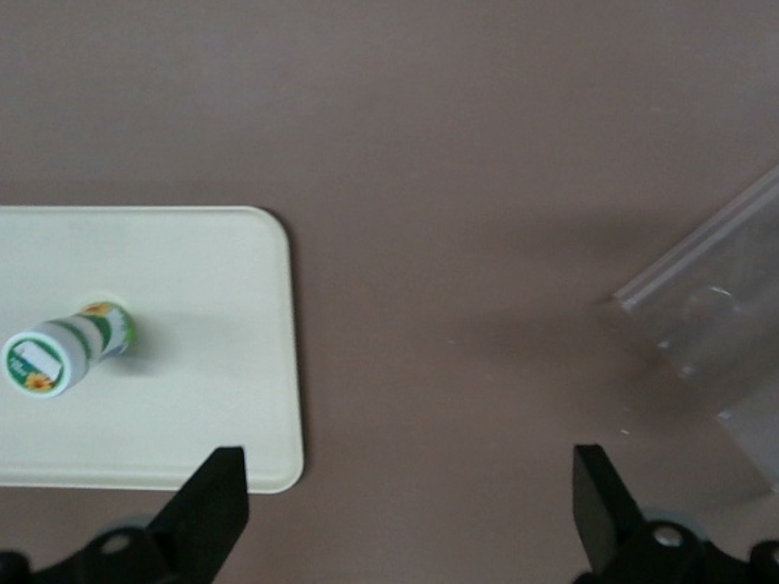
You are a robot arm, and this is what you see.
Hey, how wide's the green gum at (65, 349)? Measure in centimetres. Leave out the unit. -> 4.9
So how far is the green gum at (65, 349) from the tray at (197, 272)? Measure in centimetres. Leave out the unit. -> 11.1
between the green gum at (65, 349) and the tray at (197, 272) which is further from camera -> tray
